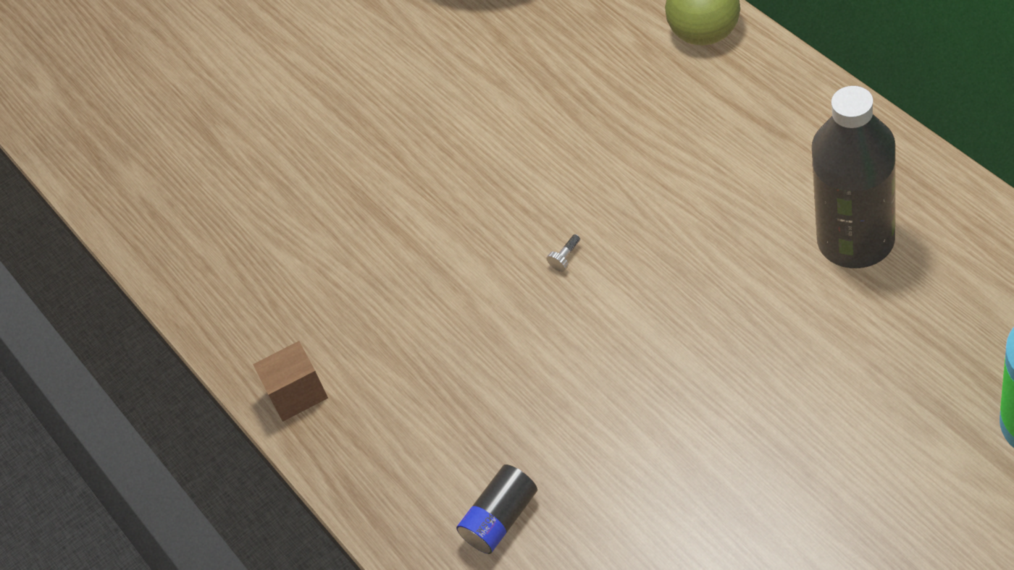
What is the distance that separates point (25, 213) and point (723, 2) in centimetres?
127.4

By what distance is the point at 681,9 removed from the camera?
5.080 ft

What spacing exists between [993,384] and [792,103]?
12.98 inches

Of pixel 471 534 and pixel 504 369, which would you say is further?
pixel 504 369

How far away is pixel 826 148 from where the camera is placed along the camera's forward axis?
132.6cm

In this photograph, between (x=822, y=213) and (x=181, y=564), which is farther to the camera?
(x=822, y=213)

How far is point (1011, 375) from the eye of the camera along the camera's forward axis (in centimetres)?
123.3

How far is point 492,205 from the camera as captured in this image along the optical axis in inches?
59.90

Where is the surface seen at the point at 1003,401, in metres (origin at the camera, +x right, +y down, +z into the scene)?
(0.362, 0.085, 1.276)

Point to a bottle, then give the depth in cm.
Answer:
(854, 182), 132.8 cm

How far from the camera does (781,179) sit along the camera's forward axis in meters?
1.482

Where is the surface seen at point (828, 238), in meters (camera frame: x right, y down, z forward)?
(0.257, -0.037, 1.399)

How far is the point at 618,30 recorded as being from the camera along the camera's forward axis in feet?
5.310

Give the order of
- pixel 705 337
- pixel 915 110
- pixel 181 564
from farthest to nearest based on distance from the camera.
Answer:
pixel 915 110, pixel 705 337, pixel 181 564

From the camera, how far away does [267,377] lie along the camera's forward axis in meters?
1.402

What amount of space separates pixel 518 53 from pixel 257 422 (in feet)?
1.433

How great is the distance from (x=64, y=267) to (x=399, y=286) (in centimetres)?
104.0

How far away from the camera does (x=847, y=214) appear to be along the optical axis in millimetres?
1361

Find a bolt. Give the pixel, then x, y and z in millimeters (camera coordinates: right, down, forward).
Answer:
(560, 257), at (45, -23, 1452)
